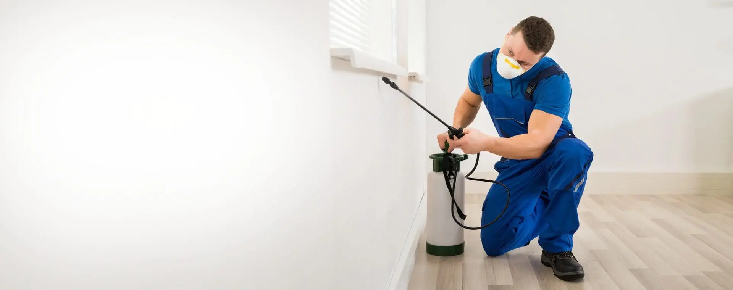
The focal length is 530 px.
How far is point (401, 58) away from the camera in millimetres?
2238

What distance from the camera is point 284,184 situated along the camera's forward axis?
69 centimetres

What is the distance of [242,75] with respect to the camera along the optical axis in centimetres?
54

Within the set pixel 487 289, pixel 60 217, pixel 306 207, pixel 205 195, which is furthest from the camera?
pixel 487 289

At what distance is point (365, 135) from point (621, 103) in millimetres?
2973

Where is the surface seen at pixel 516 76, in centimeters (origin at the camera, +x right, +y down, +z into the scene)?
(57, -26, 200)

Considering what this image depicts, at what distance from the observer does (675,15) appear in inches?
138

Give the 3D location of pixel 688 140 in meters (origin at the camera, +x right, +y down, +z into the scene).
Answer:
(2.22, -0.03, 3.63)

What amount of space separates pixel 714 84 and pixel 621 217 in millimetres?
1354

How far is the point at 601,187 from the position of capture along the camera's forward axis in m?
3.69

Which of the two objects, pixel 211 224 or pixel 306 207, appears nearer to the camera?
pixel 211 224

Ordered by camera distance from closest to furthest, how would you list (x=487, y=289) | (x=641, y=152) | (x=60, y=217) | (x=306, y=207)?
1. (x=60, y=217)
2. (x=306, y=207)
3. (x=487, y=289)
4. (x=641, y=152)

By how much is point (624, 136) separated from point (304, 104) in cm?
347

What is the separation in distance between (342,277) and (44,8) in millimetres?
826

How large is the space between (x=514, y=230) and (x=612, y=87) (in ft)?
6.31

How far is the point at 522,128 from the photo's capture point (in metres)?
2.20

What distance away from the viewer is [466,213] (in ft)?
10.1

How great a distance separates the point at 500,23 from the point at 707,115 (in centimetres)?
154

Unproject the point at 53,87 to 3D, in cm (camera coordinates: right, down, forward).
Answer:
(-19, -4, 32)

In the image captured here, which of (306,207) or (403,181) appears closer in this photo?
(306,207)

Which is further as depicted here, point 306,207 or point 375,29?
point 375,29

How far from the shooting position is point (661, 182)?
12.0ft

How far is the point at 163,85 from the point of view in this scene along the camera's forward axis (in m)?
0.41
